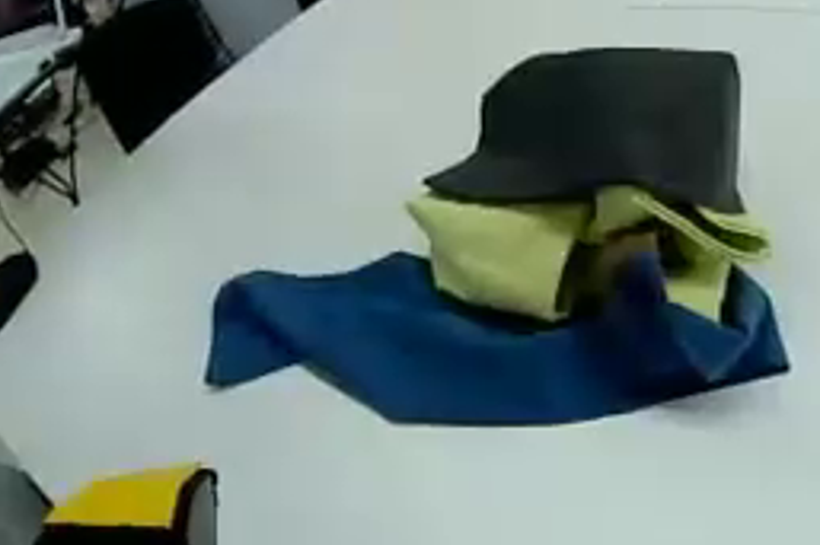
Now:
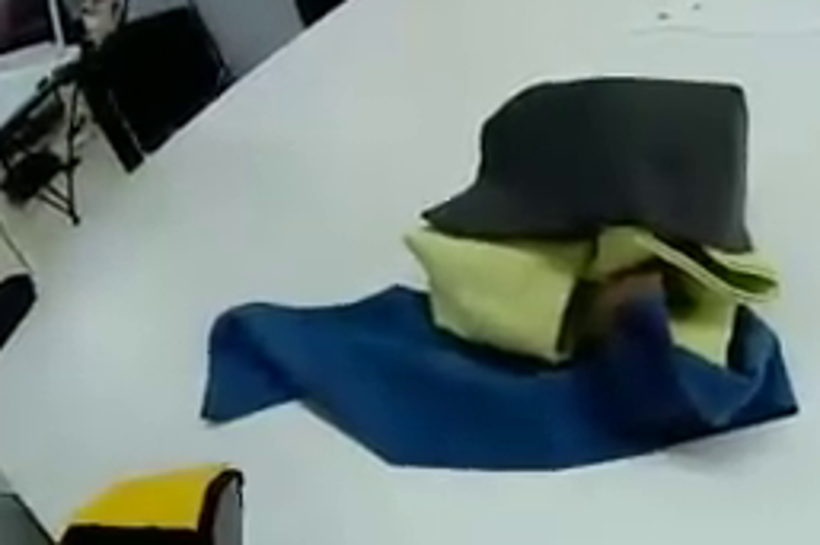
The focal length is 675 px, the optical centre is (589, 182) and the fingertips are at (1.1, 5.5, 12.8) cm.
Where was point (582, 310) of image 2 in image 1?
[580, 271]
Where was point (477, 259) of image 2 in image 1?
[477, 224]
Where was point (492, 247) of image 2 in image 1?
[493, 211]
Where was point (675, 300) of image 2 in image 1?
[670, 259]
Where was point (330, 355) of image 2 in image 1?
[332, 320]
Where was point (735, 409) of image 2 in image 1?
[729, 364]
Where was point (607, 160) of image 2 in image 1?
[604, 125]
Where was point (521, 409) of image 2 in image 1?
[520, 367]
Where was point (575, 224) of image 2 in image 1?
[574, 187]
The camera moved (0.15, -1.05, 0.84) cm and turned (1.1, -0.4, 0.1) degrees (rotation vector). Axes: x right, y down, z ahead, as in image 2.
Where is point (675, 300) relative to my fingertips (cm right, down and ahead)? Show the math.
Same point in image 1: (670, 259)
Lens distortion: small
Corrected for the turn = (670, 259) rotated by (-1.1, 0.4, -0.1) degrees = (675, 272)
Disparity in y = 272 - 300 = -28 px
Pixels from centre = 272 - 182 = 90 px
Depth = (focal length · move down - pixels from centre · move ahead) / disparity = (675 · (-1.05) - 90 · 0.84) / (-28) = (-708.75 - 75.6) / (-28) = -784.35 / (-28) = 28.0 cm
Right of the camera = (x - centre x) · depth / focal length = (675 - 589) · 28.0 / 675 = 3.6 cm
Down from the camera = (y - centre y) · depth / focal length = (300 - 182) · 28.0 / 675 = 4.9 cm
Offset = (right, down, depth) - fingertips = (3.6, 4.9, 28.0) - (1.1, 5.5, 12.8) = (2.5, -0.6, 15.2) cm
Would closing now pinch that exact spot? no
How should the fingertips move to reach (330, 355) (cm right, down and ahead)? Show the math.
Same point in image 1: (332, 320)
Lens distortion: too large to triangulate
Estimated depth ≈ 32.4 cm
Right of the camera ≈ -13.5 cm
Down from the camera ≈ 9.0 cm
Offset = (right, down, depth) - fingertips = (-13.5, 9.0, 32.4) - (1.1, 5.5, 12.8) = (-14.6, 3.5, 19.6) cm
Would closing now pinch that exact spot? no
